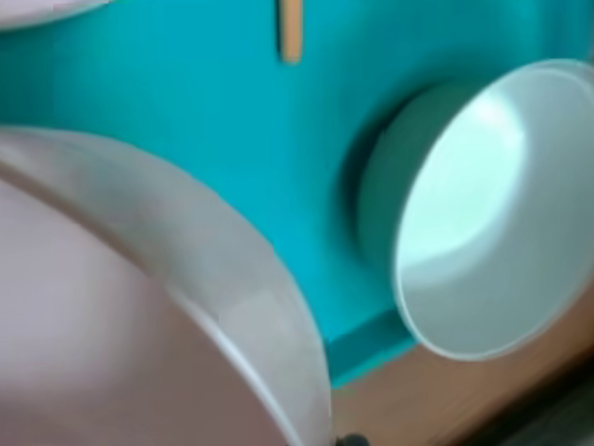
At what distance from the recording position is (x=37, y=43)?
0.542ft

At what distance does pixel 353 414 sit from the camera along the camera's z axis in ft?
0.896

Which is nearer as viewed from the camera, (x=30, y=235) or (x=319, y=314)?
(x=30, y=235)

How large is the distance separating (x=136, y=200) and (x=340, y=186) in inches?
5.85

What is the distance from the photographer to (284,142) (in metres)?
0.208

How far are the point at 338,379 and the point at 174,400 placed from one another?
0.118 meters

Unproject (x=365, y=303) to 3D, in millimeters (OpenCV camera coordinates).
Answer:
(31, 37, 251)

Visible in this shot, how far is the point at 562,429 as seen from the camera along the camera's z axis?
0.341 metres

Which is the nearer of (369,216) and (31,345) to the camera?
(31,345)

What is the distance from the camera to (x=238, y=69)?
0.630ft

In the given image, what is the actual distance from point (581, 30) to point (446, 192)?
0.091 meters

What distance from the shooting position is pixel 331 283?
23.8 centimetres

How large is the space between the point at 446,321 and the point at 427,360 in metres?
0.054

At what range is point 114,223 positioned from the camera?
70 mm

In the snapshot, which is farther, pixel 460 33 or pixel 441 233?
pixel 441 233

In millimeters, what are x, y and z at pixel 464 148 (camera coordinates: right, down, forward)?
(72, -32, 240)

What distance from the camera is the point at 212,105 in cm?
19.2

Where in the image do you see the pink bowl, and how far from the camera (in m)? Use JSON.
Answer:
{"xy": [4, 345], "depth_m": 0.136}
